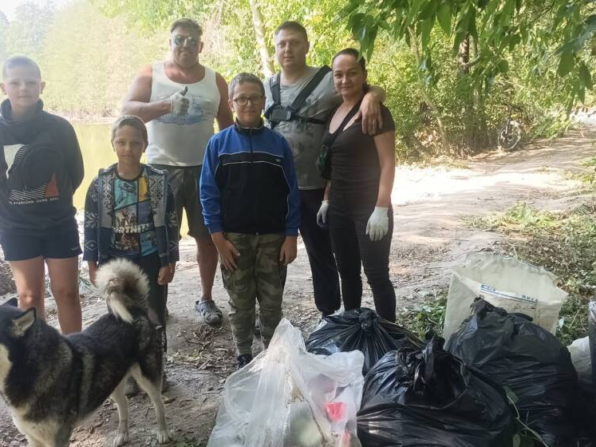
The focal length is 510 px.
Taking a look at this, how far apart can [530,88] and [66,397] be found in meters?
7.46

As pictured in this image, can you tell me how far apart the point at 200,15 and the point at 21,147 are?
348 inches

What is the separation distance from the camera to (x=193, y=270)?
541cm

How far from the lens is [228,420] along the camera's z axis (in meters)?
1.86

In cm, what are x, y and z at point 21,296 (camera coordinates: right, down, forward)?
(-152, 40, 276)

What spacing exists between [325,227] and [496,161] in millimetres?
10533

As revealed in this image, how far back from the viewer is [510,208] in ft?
22.7

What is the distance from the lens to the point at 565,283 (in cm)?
389

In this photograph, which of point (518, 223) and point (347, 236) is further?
point (518, 223)

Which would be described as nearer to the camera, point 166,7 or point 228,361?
point 228,361

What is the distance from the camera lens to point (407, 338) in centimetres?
249

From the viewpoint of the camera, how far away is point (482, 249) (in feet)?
16.6

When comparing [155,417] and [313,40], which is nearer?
[155,417]

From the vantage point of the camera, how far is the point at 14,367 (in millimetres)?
1887

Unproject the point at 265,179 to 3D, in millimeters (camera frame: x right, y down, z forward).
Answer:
(-172, -228, 2668)

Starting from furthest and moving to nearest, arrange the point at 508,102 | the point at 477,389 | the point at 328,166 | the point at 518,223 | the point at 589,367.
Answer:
the point at 508,102 > the point at 518,223 > the point at 328,166 > the point at 589,367 > the point at 477,389

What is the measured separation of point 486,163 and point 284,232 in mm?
10681

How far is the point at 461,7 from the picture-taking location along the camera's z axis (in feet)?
6.70

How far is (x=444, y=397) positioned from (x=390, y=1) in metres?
1.47

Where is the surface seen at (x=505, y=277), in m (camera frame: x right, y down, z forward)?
(1.11, 0.29, 2.77)

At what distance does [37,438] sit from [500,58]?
286 centimetres

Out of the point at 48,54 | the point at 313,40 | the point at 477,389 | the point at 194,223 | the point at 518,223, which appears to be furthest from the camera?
the point at 48,54

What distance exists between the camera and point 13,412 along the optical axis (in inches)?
76.3
